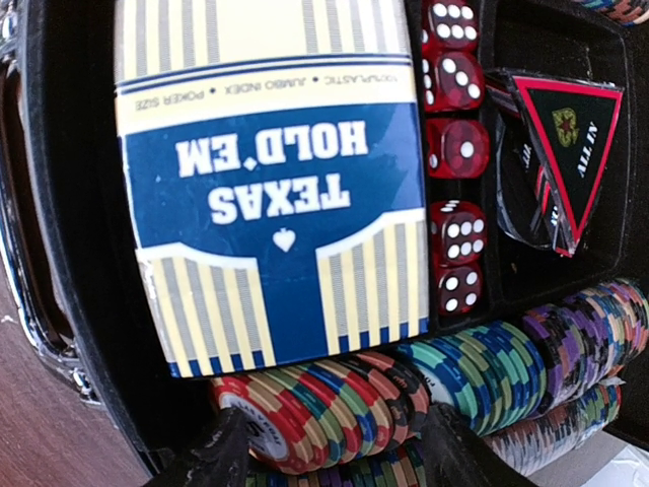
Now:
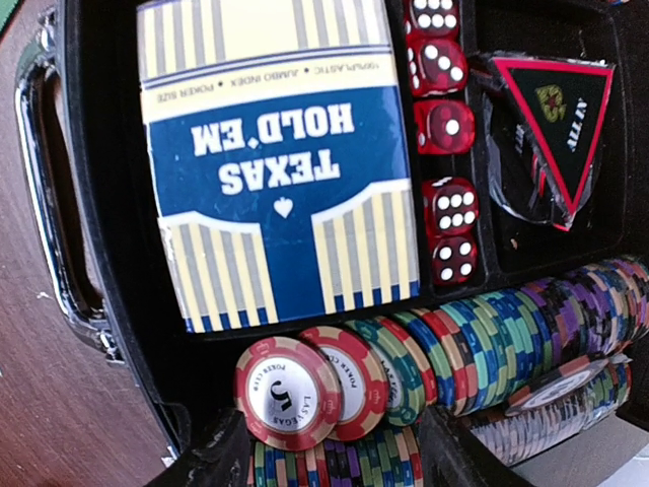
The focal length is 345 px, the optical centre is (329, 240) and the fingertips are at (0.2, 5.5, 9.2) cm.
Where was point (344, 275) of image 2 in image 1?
[350, 314]
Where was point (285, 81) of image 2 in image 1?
[290, 91]
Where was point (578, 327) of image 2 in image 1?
[579, 356]
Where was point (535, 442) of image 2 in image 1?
[531, 464]
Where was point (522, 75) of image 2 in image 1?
[540, 96]
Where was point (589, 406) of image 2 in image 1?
[582, 426]
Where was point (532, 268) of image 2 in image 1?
[534, 295]
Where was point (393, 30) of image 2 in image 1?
[412, 39]
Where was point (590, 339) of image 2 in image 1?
[589, 367]
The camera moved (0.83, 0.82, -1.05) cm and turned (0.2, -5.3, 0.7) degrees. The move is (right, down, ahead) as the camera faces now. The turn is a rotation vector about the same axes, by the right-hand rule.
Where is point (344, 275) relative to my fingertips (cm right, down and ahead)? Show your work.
In image 1: (350, 314)
Lens distortion: small
Without the rotation = (350, 314) rotated by (-0.2, 5.3, -0.7) degrees = (383, 316)
Shift in y = 316 − 275 = 41 px
Pixels from centre = 316 − 240 = 76 px
Depth = (focal length × move down − pixels from centre × move ahead) / shift = (345 × 0.82 − 76 × (-1.05)) / 41 = (282.9 − (-79.8)) / 41 = 362.7 / 41 = 8.8 cm
Right of the camera = (x − centre x) × depth / focal length = (344 − 329) × 8.8 / 345 = 0.4 cm
Down from the camera = (y − centre y) × depth / focal length = (275 − 240) × 8.8 / 345 = 0.9 cm
From the fingertips = (right, down, depth) − fingertips = (0.4, 0.9, 8.8) − (0.2, 5.5, 9.2) = (0.2, -4.6, -0.4) cm
Would closing now pinch that exact spot? no
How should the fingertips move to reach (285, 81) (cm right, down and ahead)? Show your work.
In image 1: (290, 91)
Lens distortion: large, but it has little effect on this depth
Without the rotation = (290, 91) rotated by (-0.2, 5.3, -0.7) degrees = (320, 94)
Shift in x = 320 − 285 = 35 px
Pixels from centre = 320 − 329 = -9 px
Depth = (focal length × move right − pixels from centre × move ahead) / shift = (345 × 0.83 − (-9) × (-1.05)) / 35 = (286.35 − 9.45) / 35 = 276.9 / 35 = 7.9 cm
Right of the camera ≈ -1.1 cm
Down from the camera ≈ -3.9 cm
From the fingertips = (right, down, depth) − fingertips = (-1.1, -3.9, 7.9) − (0.2, 5.5, 9.2) = (-1.3, -9.4, -1.3) cm
Would closing now pinch that exact spot? no
